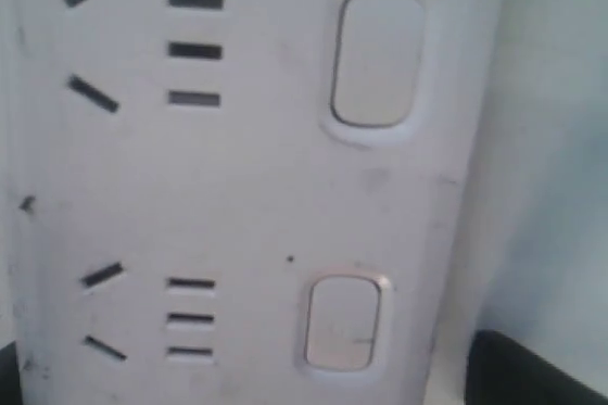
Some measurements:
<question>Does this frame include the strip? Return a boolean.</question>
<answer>true</answer>
